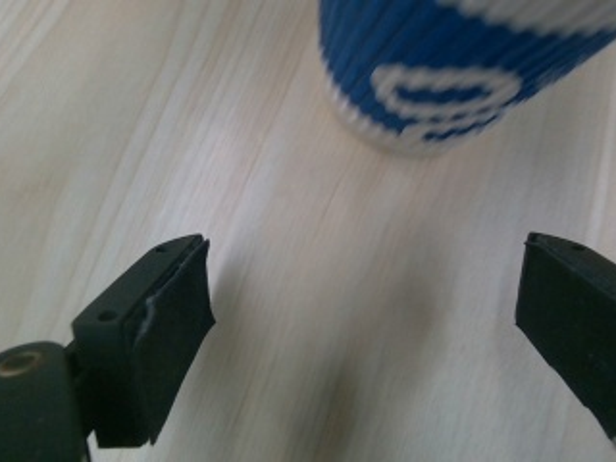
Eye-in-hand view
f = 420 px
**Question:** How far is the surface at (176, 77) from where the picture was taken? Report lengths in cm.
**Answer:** Approximately 13.1cm.

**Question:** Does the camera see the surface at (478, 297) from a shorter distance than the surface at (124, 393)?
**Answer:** nope

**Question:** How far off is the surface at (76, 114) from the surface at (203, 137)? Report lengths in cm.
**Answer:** Around 3.8cm.

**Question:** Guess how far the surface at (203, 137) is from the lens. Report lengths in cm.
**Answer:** About 12.8cm from the camera.

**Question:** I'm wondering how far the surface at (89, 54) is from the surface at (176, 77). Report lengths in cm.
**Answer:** Straight line: 2.7cm.

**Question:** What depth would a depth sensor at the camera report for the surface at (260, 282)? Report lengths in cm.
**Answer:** Looks like 12.0cm.

